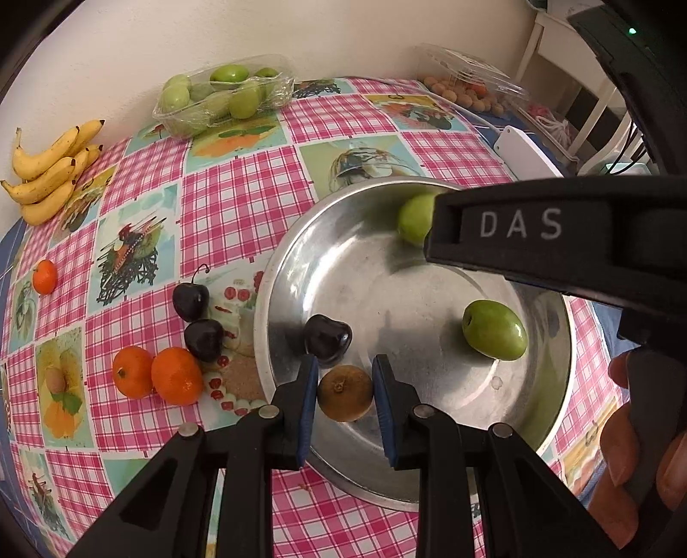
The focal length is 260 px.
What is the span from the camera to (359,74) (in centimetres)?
32.9

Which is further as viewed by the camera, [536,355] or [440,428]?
[536,355]

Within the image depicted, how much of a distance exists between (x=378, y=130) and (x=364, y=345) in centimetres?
24.1

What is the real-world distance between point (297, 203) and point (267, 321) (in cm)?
11.8

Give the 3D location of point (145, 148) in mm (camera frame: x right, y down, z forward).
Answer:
(-278, -206, 250)

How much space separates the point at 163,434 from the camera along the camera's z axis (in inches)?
5.30

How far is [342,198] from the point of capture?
0.18m

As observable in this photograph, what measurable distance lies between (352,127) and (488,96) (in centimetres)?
32.6

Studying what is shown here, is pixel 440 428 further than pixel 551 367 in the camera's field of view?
No

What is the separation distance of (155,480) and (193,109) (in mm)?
328

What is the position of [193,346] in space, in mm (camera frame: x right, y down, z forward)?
(-92, 32, 143)

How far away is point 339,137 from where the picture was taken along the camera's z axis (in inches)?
9.80

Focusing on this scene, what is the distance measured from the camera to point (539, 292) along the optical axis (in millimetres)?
177

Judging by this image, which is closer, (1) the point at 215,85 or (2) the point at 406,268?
(2) the point at 406,268

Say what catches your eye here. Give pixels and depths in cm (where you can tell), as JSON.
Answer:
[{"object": "dark cherry", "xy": [329, 338], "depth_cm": 14.9}, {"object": "lone mandarin", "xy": [45, 277]}, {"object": "small round brown fruit", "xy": [346, 392], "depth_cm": 10.7}, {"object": "steel bowl", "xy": [275, 274], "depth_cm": 15.0}]

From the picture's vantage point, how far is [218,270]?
0.603 ft

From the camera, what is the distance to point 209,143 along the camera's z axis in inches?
9.51

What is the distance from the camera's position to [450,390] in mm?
161
